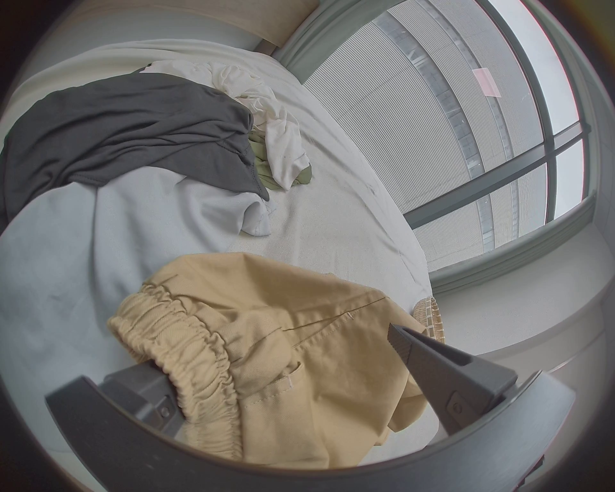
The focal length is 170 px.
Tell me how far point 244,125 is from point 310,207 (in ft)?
0.572

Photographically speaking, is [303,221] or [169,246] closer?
[169,246]

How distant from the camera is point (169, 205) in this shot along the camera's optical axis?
118 millimetres

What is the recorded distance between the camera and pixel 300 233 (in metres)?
0.257

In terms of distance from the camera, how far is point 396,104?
0.785 m

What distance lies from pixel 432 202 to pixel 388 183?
436 mm

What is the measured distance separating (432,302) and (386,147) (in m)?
1.042

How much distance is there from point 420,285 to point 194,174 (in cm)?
96.2

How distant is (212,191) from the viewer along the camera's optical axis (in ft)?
0.499

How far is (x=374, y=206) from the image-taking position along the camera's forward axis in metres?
0.610

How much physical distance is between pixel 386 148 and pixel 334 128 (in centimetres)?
53.6

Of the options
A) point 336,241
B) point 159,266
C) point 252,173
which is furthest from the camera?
point 336,241

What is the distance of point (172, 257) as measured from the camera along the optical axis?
0.361ft

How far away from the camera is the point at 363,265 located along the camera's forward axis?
364 millimetres

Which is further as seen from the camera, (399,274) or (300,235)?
(399,274)

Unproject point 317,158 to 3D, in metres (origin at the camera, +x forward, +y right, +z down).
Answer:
(0.405, 0.028, -0.231)

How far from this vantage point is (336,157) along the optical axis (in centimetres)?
51.2

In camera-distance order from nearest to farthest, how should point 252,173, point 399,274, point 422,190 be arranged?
1. point 252,173
2. point 399,274
3. point 422,190

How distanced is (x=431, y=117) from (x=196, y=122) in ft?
4.464

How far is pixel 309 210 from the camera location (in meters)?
0.295

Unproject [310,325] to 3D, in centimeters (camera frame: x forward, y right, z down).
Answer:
(15.4, 0.4, 7.8)

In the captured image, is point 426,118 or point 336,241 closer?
point 336,241

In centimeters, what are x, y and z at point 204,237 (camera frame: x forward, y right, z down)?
(14.3, -9.8, -0.8)
